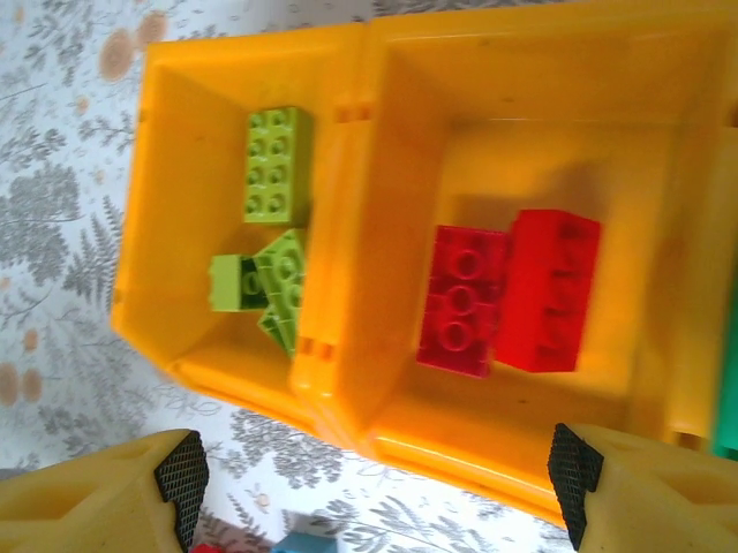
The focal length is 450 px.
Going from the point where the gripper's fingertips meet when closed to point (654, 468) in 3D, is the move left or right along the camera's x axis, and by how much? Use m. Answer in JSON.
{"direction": "right", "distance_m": 0.043}

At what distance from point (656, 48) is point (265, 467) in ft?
0.91

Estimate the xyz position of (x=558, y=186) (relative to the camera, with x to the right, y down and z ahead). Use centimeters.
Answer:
(8.4, -4.1, 20.3)

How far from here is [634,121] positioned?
0.621 ft

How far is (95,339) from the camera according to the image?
350 mm

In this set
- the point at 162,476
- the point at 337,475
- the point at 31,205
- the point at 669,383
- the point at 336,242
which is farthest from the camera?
the point at 31,205

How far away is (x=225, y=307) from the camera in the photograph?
0.25m

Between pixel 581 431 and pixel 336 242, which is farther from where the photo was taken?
pixel 336 242

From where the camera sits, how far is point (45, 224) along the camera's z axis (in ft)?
1.26

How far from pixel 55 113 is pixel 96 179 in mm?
86

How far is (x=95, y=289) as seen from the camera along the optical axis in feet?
1.16

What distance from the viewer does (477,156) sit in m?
0.22

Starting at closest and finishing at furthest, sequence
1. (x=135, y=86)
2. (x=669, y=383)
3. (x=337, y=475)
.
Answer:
(x=669, y=383)
(x=337, y=475)
(x=135, y=86)

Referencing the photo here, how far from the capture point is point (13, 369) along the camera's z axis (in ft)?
1.31

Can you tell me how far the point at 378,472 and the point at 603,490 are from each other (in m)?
0.18

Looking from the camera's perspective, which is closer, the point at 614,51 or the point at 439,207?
the point at 614,51

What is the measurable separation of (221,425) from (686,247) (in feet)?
0.88

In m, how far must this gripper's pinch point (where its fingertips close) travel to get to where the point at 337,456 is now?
0.17

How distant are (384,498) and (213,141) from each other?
0.21 meters

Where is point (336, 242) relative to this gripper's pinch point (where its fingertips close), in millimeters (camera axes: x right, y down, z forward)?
(-14, -48, 72)

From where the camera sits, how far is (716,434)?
114mm

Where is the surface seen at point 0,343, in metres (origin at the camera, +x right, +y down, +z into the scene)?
(-0.343, 0.062, 0.410)

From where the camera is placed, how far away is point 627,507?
0.07m

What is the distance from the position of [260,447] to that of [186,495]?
0.20 metres

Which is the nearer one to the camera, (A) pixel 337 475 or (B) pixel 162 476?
(B) pixel 162 476

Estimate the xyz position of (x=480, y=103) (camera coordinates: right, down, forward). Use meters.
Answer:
(0.048, -0.077, 0.199)

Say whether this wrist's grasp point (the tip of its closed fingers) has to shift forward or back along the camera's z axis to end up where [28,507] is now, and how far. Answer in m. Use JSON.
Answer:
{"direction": "back", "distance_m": 0.028}
